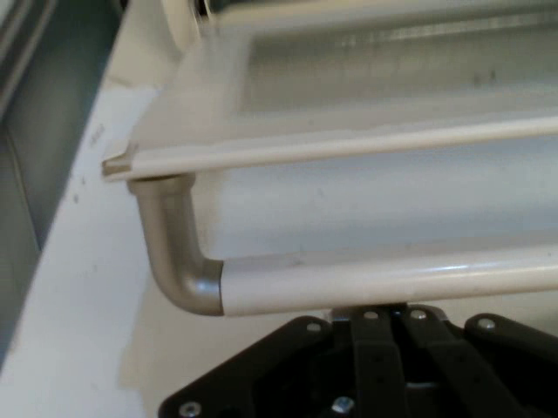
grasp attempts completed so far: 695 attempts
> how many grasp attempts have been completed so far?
695 attempts
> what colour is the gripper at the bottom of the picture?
the gripper is black.
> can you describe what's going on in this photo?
a dark gripper is up close to a long pale bar that runs across the picture, with a curved metallic-looking bracket at its left end. the bar is attached below a pale panel with a window-like section in it. there's a white surface behind it and a darker grey area on the left.
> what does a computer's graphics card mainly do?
it mainly handles the work of drawing images and video for the screen.
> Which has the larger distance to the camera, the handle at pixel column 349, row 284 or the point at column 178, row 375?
The point at column 178, row 375, by depth.
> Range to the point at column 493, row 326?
The point at column 493, row 326 sits about 13.2 centimeters away.
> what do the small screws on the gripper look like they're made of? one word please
metal
